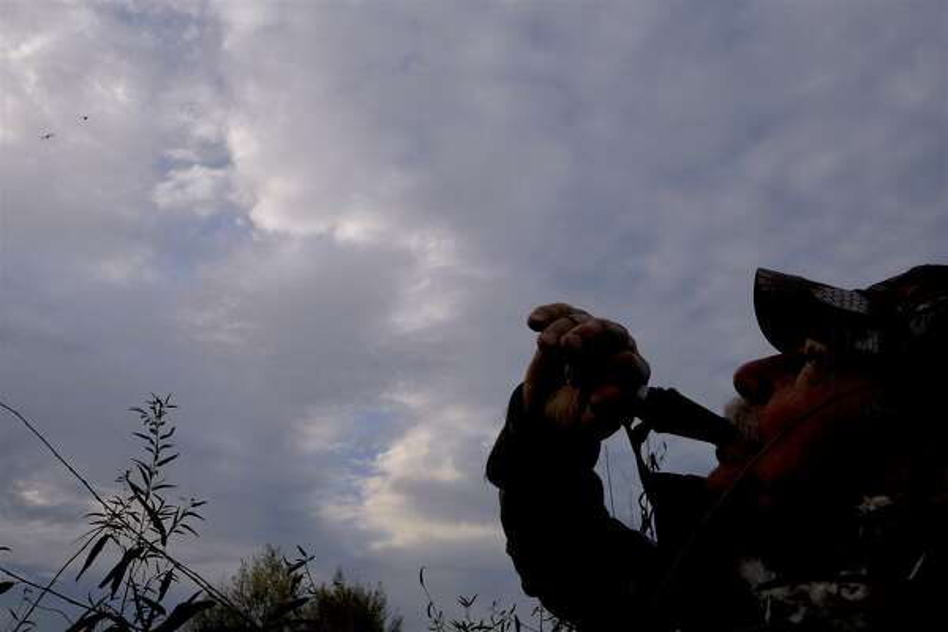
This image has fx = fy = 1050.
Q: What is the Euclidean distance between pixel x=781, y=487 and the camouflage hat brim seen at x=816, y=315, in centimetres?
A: 13.1 cm
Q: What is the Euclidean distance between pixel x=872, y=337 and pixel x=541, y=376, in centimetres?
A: 30.0 cm
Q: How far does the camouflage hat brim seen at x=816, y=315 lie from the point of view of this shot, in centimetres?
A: 78.2 cm
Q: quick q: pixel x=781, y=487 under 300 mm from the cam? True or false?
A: false
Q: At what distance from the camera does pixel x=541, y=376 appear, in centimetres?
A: 94.0 cm
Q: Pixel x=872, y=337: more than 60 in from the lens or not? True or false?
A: false
